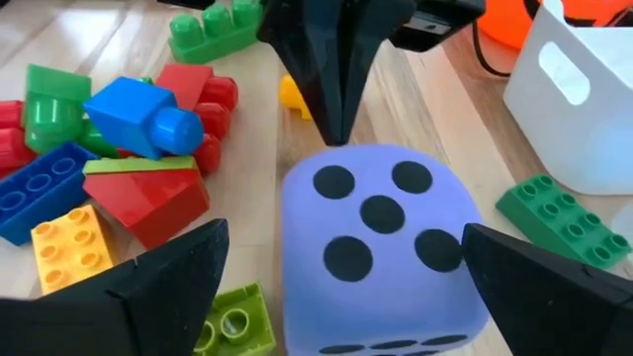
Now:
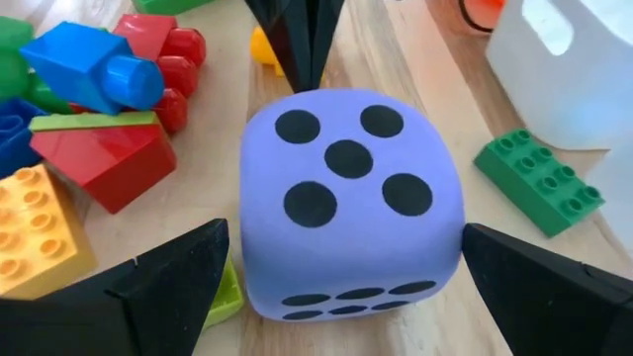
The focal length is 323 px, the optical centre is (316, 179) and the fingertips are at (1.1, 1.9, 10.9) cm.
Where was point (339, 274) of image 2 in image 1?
[376, 327]
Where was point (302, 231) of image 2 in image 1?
[340, 285]
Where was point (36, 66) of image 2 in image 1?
[91, 115]
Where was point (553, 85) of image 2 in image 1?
[572, 132]
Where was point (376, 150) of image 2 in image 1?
[407, 206]
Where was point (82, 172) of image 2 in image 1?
[126, 213]
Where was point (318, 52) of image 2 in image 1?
[349, 108]
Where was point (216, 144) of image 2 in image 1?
[246, 185]
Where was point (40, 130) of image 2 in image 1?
[91, 173]
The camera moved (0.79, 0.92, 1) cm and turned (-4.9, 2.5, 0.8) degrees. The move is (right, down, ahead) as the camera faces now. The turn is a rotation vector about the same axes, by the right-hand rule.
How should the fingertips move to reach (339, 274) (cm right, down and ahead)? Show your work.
In image 1: (376, 327)
Lens distortion: small
Without the rotation = (376, 327) rotated by (4.9, -2.5, -0.8) degrees = (362, 293)
Parallax in x = 362 - 339 = 23 px
Pixels from centre = 362 - 316 = 46 px
Depth = (focal length · move right - pixels from centre · move ahead) / parallax = (323 · 0.79 - 46 · 1) / 23 = (255.17 - 46) / 23 = 209.17 / 23 = 9.1 cm
Right of the camera = (x - centre x) · depth / focal length = (339 - 316) · 9.1 / 323 = 0.6 cm
Down from the camera = (y - centre y) · depth / focal length = (274 - 179) · 9.1 / 323 = 2.7 cm
Offset = (right, down, depth) - fingertips = (0.6, 2.7, 9.1) - (1.1, 1.9, 10.9) = (-0.5, 0.8, -1.8) cm
Between the fingers? yes
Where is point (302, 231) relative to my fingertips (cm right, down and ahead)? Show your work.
In image 1: (340, 285)
Lens distortion: small
Without the rotation = (340, 285) rotated by (4.9, -2.5, -0.8) degrees = (327, 255)
Parallax in x = 327 - 302 = 25 px
Pixels from centre = 327 - 316 = 11 px
Depth = (focal length · move right - pixels from centre · move ahead) / parallax = (323 · 0.79 - 11 · 1) / 25 = (255.17 - 11) / 25 = 244.17 / 25 = 9.8 cm
Right of the camera = (x - centre x) · depth / focal length = (302 - 316) · 9.8 / 323 = -0.4 cm
Down from the camera = (y - centre y) · depth / focal length = (231 - 179) · 9.8 / 323 = 1.6 cm
Offset = (right, down, depth) - fingertips = (-0.4, 1.6, 9.8) - (1.1, 1.9, 10.9) = (-1.5, -0.3, -1.1) cm
Between the fingers? yes
